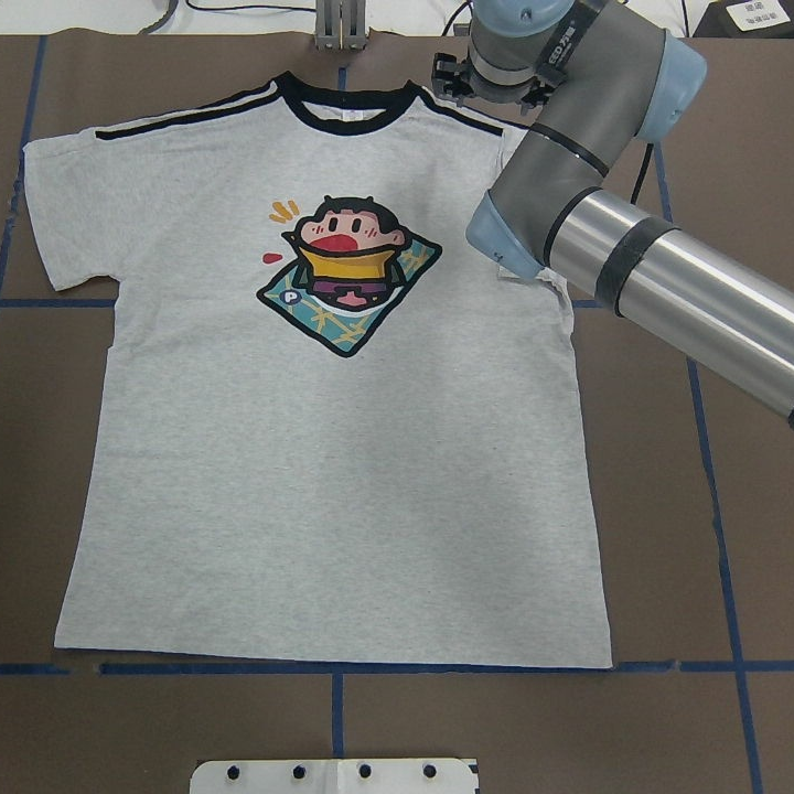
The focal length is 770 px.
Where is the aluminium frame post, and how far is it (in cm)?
(340, 24), 99.2 cm
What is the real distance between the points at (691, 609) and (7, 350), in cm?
78.8
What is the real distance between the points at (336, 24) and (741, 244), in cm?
57.6
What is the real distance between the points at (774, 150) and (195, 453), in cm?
81.3
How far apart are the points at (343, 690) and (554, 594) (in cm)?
23.2
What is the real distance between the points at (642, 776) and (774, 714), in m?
0.147
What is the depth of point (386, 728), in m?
0.738
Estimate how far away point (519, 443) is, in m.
0.840
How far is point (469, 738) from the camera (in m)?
0.736
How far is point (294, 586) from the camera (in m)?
0.785
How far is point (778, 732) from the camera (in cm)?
74.1
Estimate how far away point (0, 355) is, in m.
0.867
